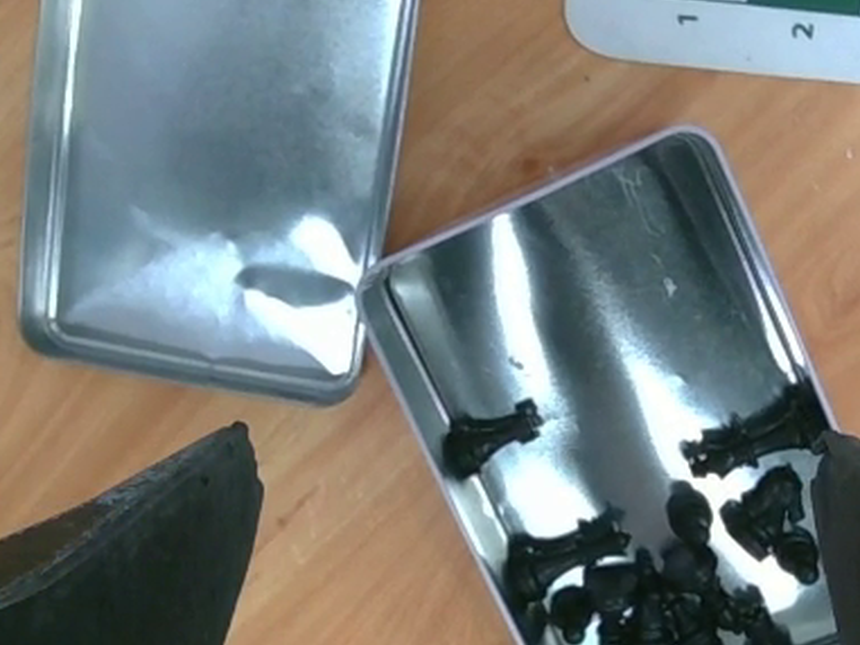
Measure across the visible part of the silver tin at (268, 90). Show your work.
Actual size ~ 12.2 cm
Edges: (38, 63), (403, 106)
Size in the image = sqrt((403 - 38)**2 + (106 - 63)**2) = 368 px
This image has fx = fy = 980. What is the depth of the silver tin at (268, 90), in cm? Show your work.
Depth = focal length * actual size / size in the image = 980 * 12.2 / 368 = 32.5 cm
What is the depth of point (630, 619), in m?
0.340
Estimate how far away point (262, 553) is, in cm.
35.2
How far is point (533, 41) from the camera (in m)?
0.319
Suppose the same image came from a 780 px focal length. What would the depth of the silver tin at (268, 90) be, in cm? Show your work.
Depth = focal length * actual size / size in the image = 780 * 12.2 / 368 = 25.9 cm
